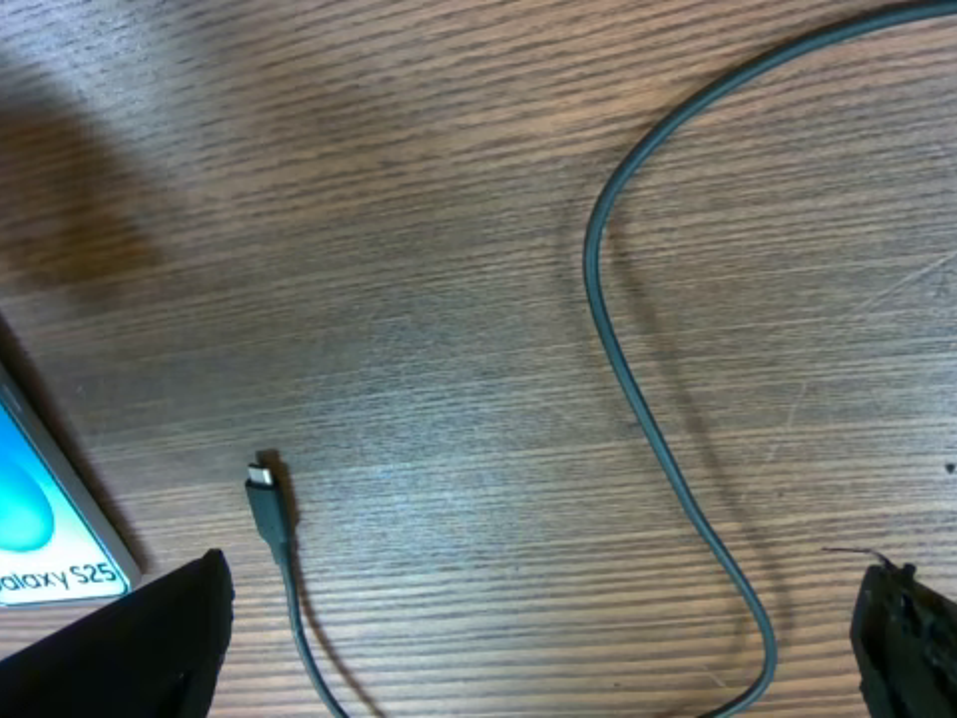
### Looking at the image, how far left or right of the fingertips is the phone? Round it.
left 7 inches

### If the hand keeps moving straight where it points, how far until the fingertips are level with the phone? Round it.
4 inches

